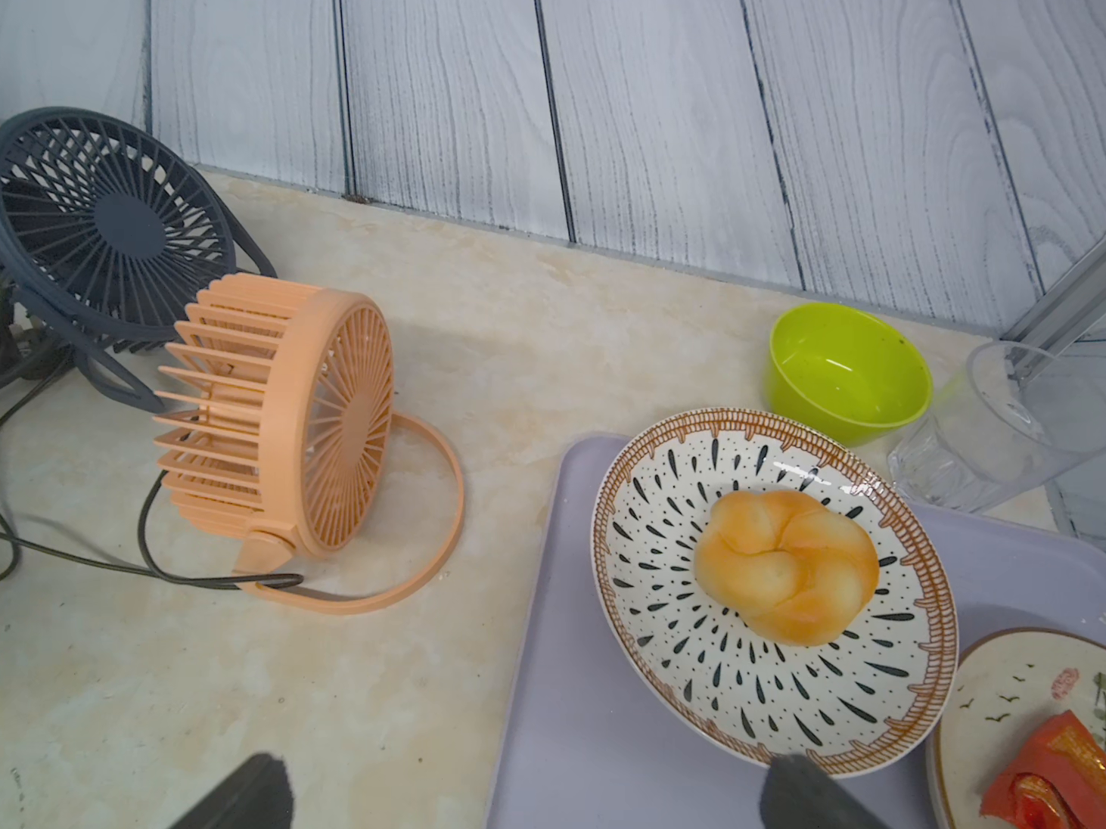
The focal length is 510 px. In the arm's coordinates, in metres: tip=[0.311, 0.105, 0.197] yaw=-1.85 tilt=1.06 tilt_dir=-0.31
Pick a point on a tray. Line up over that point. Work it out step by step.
Tray: at (624, 808)
Going straight down, the gripper lands at: (511, 810)
Gap right in the image ≈ 0.056 m
Gap up in the image ≈ 0.001 m
Image right, in the arm's axes = (cos(yaw), sin(yaw)) = (cos(-1.85), sin(-1.85)) = (-0.276, -0.961)
Image up, in the arm's axes = (-sin(yaw), cos(yaw)) = (0.961, -0.276)
Move = gap right × image right + gap up × image up = 0.056 × (-0.276, -0.961) + 0.001 × (0.961, -0.276) = (-0.014, -0.054) m
Goal = tip + move = (0.311, 0.105) + (-0.014, -0.054) = (0.297, 0.051) m
Length of the move = √((-0.014)² + (-0.054)²) = 0.056 m
Lined up before the move (within 0.02 m)? 0.056 ≥ 0.02, so no
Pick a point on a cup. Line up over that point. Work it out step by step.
Cup: at (1032, 408)
Going straight down, the gripper lands at: (511, 810)
Gap right in the image ≈ 0.319 m
Gap up in the image ≈ 0.201 m
Image right, in the arm's axes = (cos(yaw), sin(yaw)) = (cos(-1.85), sin(-1.85)) = (-0.276, -0.961)
Image up, in the arm's axes = (-sin(yaw), cos(yaw)) = (0.961, -0.276)
Move = gap right × image right + gap up × image up = 0.319 × (-0.276, -0.961) + 0.201 × (0.961, -0.276) = (0.105, -0.362) m
Goal = tip + move = (0.311, 0.105) + (0.105, -0.362) = (0.416, -0.257) m
Length of the move = √(0.105² + (-0.362)²) = 0.377 m
Lined up before the move (within 0.02 m)? 0.377 ≥ 0.02, so no
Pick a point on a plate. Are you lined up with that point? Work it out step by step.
Plate: at (846, 700)
Going straight down, the gripper lands at: (511, 810)
Gap right in the image ≈ 0.174 m
Gap up in the image ≈ 0.047 m
Image right, in the arm's axes = (cos(yaw), sin(yaw)) = (cos(-1.85), sin(-1.85)) = (-0.276, -0.961)
Image up, in the arm's axes = (-sin(yaw), cos(yaw)) = (0.961, -0.276)
Move = gap right × image right + gap up × image up = 0.174 × (-0.276, -0.961) + 0.047 × (0.961, -0.276) = (-0.003, -0.180) m
Goal = tip + move = (0.311, 0.105) + (-0.003, -0.180) = (0.308, -0.075) m
Length of the move = √((-0.003)² + (-0.180)²) = 0.180 m
Lined up (within 0.02 m)? 0.180 ≥ 0.02, so no
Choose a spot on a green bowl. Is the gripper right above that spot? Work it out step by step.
Green bowl: at (846, 379)
Going straight down, the gripper lands at: (511, 810)
Gap right in the image ≈ 0.256 m
Gap up in the image ≈ 0.271 m
Image right, in the arm's axes = (cos(yaw), sin(yaw)) = (cos(-1.85), sin(-1.85)) = (-0.276, -0.961)
Image up, in the arm's axes = (-sin(yaw), cos(yaw)) = (0.961, -0.276)
Move = gap right × image right + gap up × image up = 0.256 × (-0.276, -0.961) + 0.271 × (0.961, -0.276) = (0.190, -0.321) m
Goal = tip + move = (0.311, 0.105) + (0.190, -0.321) = (0.501, -0.216) m
Length of the move = √(0.190² + (-0.321)²) = 0.373 m
Lined up (within 0.02 m)? 0.373 ≥ 0.02, so no
